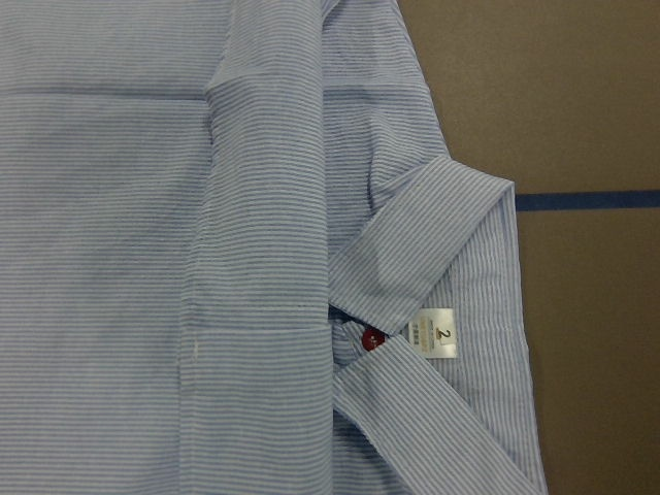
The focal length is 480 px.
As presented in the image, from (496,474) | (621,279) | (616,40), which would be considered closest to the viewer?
(496,474)

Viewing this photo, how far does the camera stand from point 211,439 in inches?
8.80

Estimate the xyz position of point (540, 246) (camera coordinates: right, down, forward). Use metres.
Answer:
(0.113, 0.001, 0.258)

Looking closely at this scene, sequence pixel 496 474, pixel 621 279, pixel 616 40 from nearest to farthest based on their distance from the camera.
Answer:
pixel 496 474 < pixel 621 279 < pixel 616 40

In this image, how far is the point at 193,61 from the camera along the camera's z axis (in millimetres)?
286

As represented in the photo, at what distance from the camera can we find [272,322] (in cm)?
22.7

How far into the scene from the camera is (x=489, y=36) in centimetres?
28.2

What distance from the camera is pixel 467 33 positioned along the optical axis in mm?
283

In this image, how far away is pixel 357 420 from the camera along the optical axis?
0.767 feet

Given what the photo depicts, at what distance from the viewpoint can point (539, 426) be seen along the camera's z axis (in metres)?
0.24

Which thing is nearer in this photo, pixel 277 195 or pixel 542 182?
pixel 277 195

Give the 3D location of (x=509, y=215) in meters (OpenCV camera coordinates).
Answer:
(0.097, -0.017, 0.259)

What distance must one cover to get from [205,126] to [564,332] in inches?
8.96

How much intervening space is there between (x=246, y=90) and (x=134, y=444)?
0.630ft

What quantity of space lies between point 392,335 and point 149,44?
0.22 m

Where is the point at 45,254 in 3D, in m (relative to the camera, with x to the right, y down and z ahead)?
(-0.157, 0.005, 0.263)

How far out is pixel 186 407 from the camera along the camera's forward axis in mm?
230

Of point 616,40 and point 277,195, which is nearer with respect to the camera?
point 277,195

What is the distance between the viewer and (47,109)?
28.2cm

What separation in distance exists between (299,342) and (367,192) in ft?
0.31

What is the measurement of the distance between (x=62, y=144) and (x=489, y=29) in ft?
0.85

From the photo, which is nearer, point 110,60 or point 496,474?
point 496,474

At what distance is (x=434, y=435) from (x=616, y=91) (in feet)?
0.71
